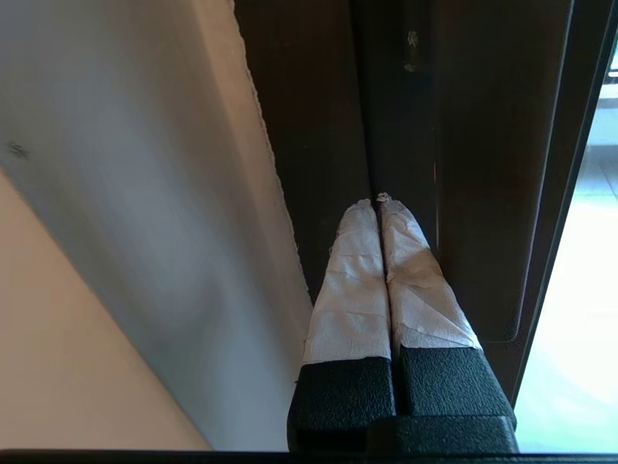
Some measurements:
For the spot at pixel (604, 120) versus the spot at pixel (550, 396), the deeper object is the spot at pixel (604, 120).
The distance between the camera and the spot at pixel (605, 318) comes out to 1122 mm.
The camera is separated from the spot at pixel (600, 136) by 1655 mm.
